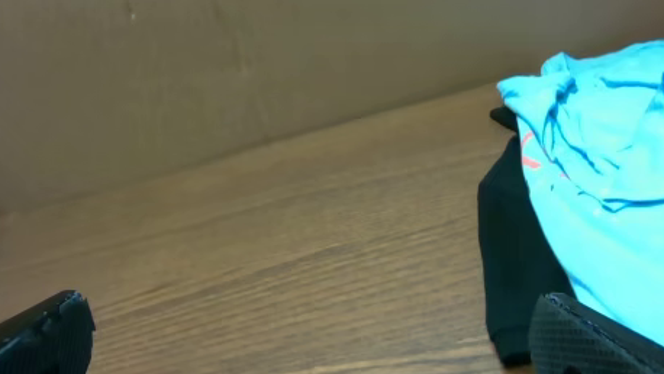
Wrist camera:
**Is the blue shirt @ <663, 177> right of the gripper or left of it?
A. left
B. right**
B. right

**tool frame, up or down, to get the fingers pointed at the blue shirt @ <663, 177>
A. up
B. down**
B. down

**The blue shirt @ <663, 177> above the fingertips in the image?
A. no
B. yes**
B. yes

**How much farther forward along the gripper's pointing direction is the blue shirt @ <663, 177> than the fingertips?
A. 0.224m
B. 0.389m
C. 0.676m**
A. 0.224m

